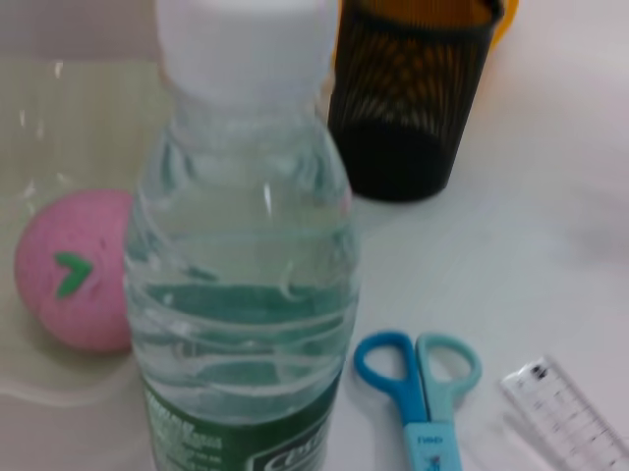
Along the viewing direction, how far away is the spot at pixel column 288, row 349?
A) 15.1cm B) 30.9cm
A) 15.1cm
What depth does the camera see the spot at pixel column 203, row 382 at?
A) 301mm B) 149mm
B) 149mm
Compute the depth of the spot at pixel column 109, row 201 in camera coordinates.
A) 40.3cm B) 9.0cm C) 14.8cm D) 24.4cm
D) 24.4cm
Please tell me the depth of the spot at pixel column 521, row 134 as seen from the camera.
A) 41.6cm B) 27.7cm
A) 41.6cm
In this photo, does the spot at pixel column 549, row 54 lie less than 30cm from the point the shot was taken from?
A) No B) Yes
A) No
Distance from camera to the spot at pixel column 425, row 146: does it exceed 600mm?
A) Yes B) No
B) No
